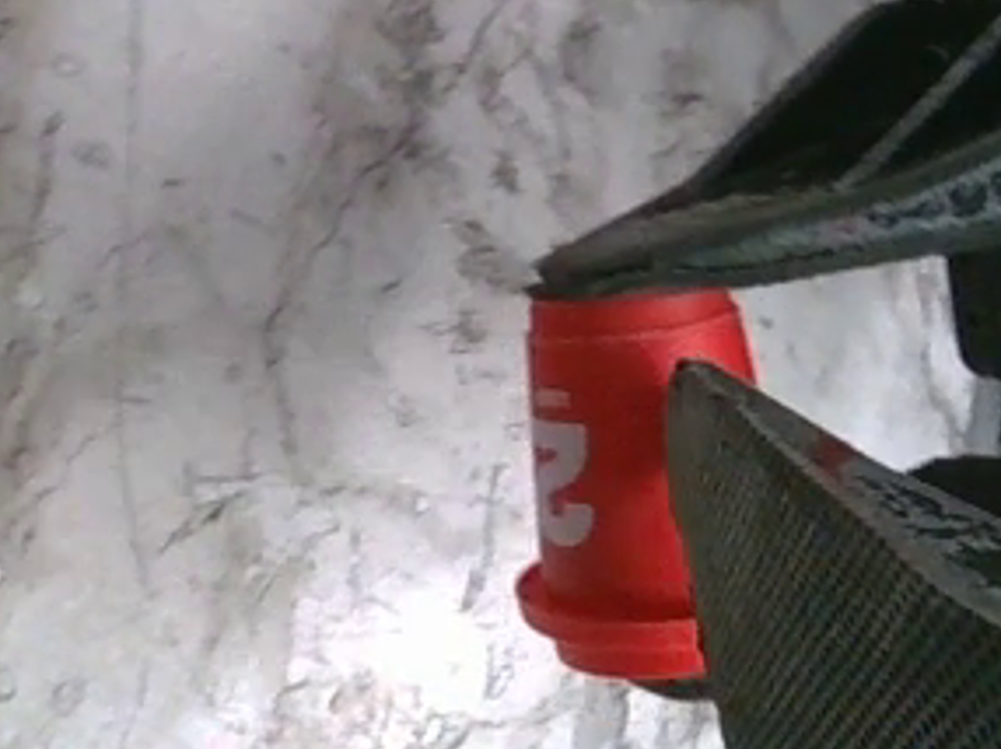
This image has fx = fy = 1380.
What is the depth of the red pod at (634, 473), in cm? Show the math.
Real span ≈ 4.4 cm
Endpoints: (626, 677), (642, 295)
Span in pixels = √((642 - 626)² + (677 - 295)²) = 382 px
Depth = focal length × real span / span in pixels = 1380 × 4.4 / 382 = 15.9 cm
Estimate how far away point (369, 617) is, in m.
0.295
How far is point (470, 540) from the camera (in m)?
0.314
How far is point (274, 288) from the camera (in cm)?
31.3
